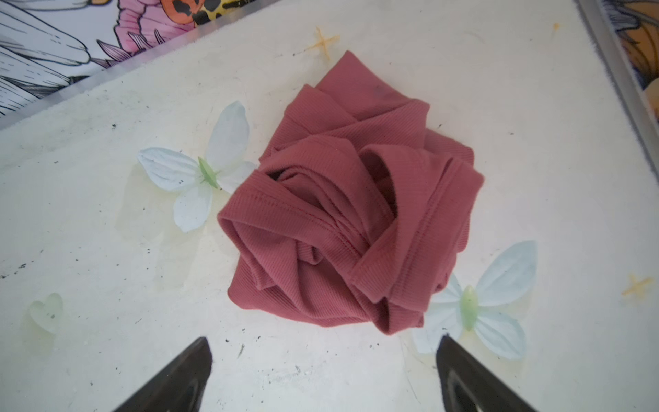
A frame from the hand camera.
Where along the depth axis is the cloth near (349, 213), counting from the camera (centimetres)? approx. 13.0 centimetres
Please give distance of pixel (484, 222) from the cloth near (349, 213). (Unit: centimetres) approx. 12.7 centimetres
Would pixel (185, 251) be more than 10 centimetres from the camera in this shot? yes
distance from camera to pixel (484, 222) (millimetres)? approx. 185 millimetres
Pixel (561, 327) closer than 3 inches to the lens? no
